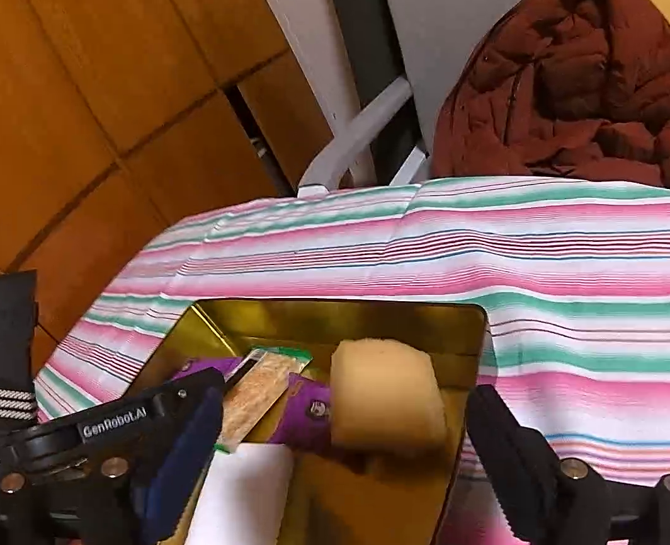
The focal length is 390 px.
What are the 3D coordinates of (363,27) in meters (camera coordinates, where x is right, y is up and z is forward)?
(0.072, 0.661, 0.894)

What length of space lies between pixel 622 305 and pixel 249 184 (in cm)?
104.7

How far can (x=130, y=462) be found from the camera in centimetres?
7.2

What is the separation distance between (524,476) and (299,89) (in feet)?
4.569

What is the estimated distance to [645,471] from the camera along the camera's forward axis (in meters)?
0.132

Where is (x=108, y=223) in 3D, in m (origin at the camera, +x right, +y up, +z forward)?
(-0.514, 0.115, 0.771)

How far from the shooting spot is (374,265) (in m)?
0.363

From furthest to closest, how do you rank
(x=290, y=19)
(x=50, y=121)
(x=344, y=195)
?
(x=290, y=19) > (x=50, y=121) > (x=344, y=195)

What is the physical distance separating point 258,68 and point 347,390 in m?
1.181

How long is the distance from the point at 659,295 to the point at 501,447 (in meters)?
0.219

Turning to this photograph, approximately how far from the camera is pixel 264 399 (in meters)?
0.265

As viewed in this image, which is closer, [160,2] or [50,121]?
[50,121]

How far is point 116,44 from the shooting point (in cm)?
71.4

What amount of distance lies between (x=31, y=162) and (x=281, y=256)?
626mm

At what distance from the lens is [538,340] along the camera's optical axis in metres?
0.220

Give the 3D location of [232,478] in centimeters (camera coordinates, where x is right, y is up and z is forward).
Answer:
(-6.8, -13.3, 22.1)

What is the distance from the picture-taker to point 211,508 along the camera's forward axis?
0.207m

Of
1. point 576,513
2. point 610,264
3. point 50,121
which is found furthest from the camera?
point 50,121

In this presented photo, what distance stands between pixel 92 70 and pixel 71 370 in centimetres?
66.7

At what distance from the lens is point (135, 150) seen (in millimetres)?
811

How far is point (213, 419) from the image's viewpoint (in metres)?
0.107

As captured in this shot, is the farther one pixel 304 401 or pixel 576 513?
pixel 304 401

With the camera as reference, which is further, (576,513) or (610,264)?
(610,264)
